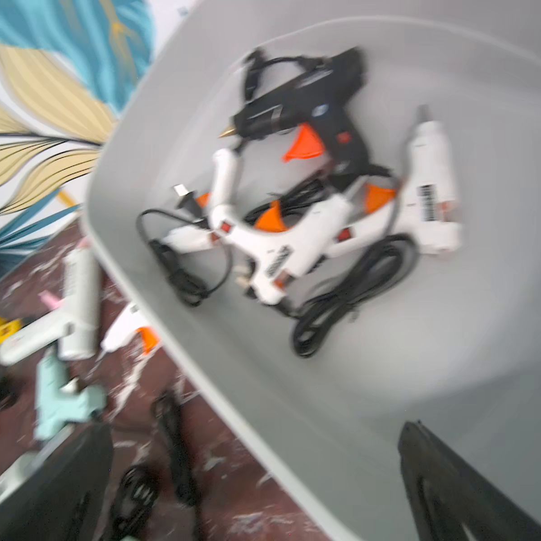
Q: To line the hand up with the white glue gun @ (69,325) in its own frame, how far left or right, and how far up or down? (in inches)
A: It's 9.4 in to the left and 6.0 in down in the gripper's frame.
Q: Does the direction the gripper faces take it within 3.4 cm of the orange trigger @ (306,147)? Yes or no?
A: No
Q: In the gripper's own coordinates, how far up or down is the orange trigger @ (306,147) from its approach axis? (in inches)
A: You'd move 2.0 in up.
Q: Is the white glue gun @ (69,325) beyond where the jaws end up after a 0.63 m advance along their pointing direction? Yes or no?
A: No
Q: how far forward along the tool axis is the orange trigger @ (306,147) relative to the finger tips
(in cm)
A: Around 25.9 cm to go.
